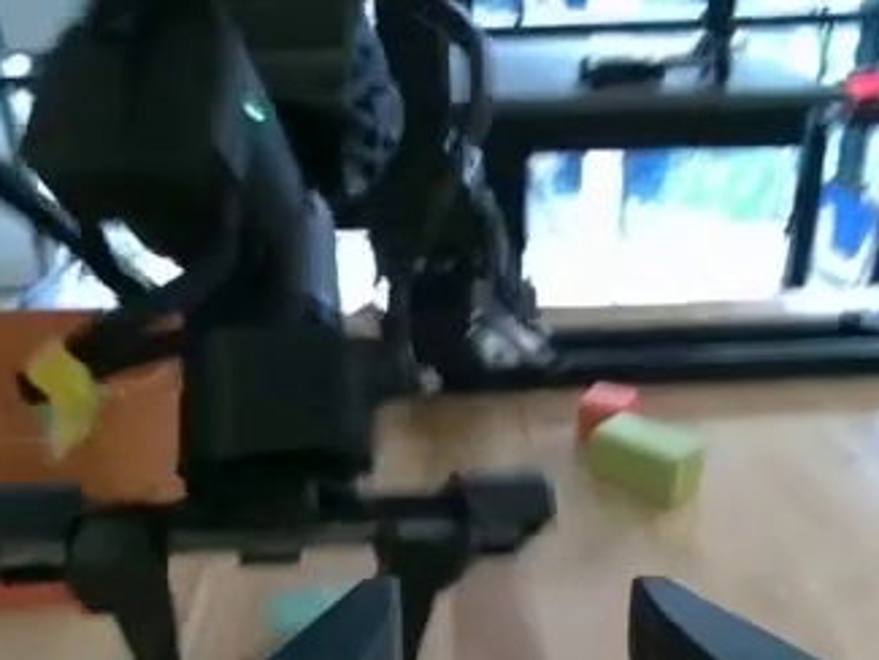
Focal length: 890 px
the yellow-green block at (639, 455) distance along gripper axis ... 0.388 m.
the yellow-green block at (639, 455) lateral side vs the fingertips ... Right.
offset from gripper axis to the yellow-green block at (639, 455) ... 0.101 m right, then 0.121 m down.
